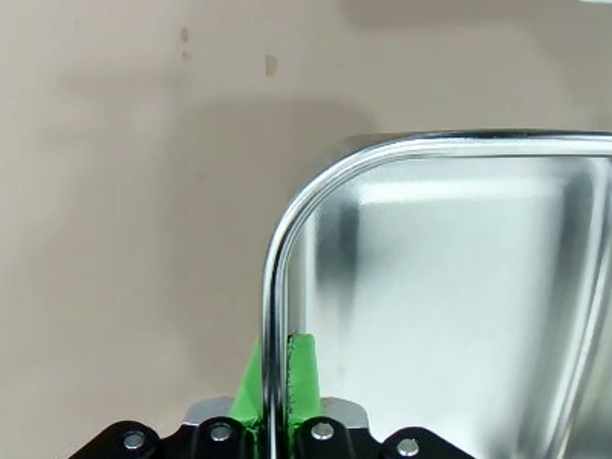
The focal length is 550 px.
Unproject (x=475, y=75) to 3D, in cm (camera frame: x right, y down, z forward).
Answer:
(11.7, -10.4, 35.8)

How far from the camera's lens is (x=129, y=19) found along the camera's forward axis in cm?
32.5

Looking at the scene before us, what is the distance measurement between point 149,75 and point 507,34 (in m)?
0.245

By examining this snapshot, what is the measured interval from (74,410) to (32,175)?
0.173 m

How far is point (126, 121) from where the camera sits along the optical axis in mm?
337

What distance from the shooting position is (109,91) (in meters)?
0.332

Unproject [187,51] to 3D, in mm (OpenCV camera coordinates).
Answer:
(-74, -113, 334)

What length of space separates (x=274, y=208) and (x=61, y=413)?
0.217 meters

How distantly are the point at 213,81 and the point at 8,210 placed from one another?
0.163m

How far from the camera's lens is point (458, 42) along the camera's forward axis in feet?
1.158

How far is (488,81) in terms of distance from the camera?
1.181ft

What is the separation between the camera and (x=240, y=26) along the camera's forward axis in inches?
13.19

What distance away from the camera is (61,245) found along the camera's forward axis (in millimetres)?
345

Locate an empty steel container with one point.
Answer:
(507,300)

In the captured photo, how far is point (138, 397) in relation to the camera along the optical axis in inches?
14.53

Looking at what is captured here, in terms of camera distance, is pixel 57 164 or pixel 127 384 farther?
pixel 127 384
